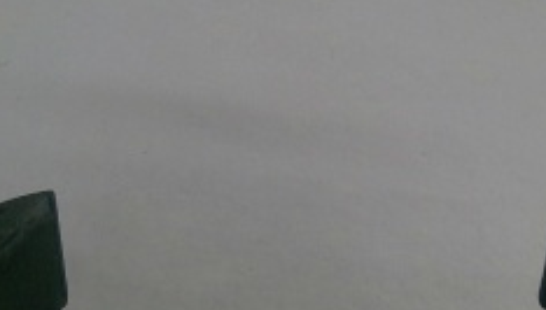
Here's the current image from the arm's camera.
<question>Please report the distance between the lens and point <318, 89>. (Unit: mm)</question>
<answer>174 millimetres</answer>
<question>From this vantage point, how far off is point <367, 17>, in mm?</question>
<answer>205 millimetres</answer>
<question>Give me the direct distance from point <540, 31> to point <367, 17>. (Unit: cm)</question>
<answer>8.1 centimetres</answer>
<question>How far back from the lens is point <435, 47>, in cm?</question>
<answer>20.3 centimetres</answer>
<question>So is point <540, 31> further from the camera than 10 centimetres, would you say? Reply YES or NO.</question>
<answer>YES</answer>
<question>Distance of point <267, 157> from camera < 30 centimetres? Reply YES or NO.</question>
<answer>YES</answer>
